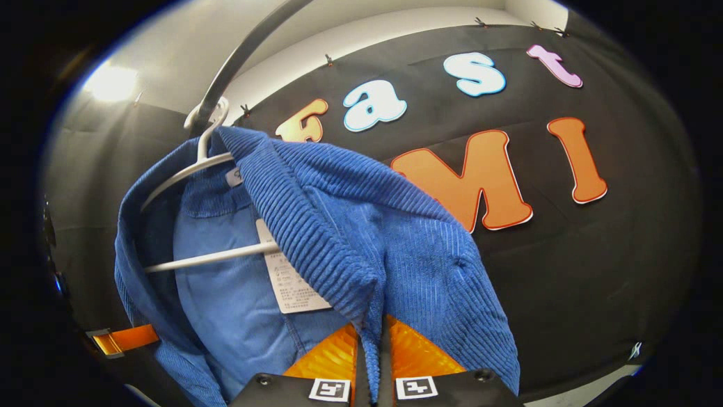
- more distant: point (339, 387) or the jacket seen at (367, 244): the jacket seen at (367, 244)
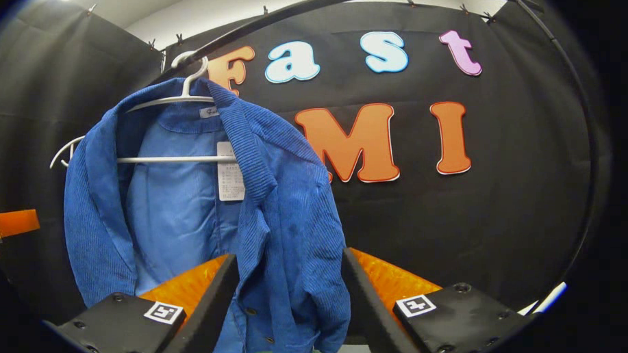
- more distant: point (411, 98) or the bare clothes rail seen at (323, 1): point (411, 98)
